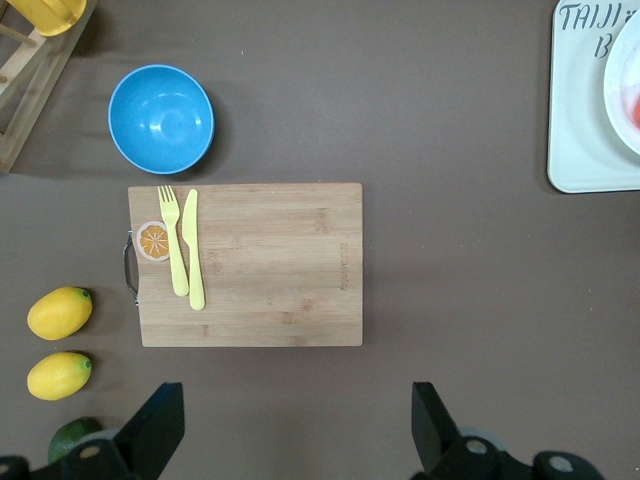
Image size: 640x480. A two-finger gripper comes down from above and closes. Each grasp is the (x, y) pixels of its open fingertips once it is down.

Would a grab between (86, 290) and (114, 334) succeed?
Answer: No

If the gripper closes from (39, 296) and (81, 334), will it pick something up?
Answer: Yes

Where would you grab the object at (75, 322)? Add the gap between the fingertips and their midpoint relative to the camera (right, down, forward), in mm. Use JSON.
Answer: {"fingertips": [[49, 285], [80, 337]], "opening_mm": 86, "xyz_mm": [-376, 98, 559]}

